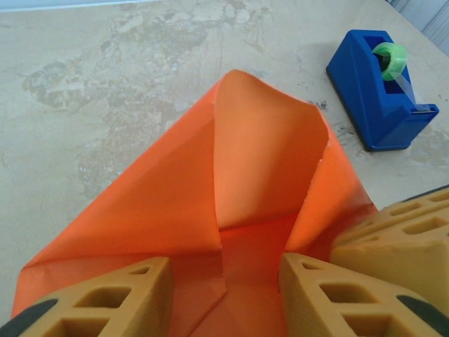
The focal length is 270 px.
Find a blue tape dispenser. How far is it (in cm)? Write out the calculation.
Pixel: (375, 105)
Opposite edges: (348, 31), (410, 143)
Size in the image = sqrt((410 - 348)**2 + (143 - 31)**2) = 128 px
Real size ~ 16.2 cm
Distance = focal length * real size / size in the image = 270 * 16.2 / 128 = 34.2 cm
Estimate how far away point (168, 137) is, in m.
0.08
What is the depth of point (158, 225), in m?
0.09
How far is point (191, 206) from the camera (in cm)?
8.5
